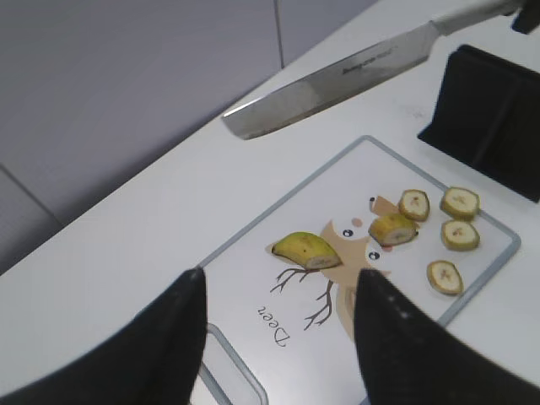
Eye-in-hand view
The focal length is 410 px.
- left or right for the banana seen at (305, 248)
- Right, that's it.
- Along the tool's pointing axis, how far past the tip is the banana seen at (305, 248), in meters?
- That'd be 0.293 m.
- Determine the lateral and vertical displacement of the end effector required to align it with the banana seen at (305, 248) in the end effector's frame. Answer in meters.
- Move the gripper 0.031 m right and 0.141 m down.
